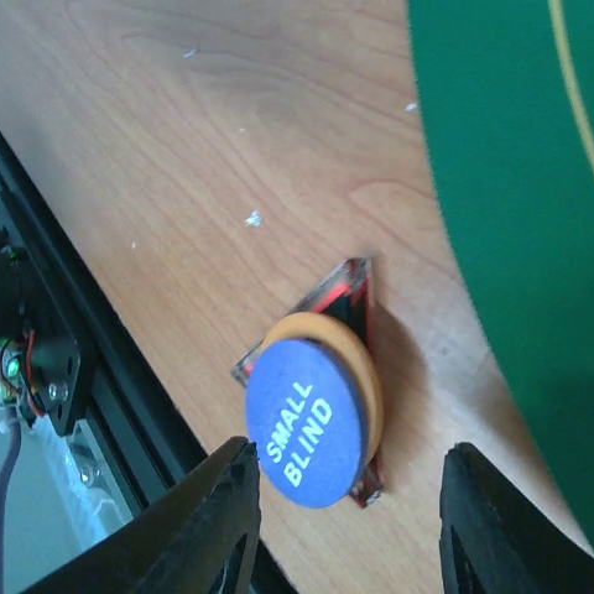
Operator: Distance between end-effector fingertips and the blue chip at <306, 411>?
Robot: about 0.04 metres
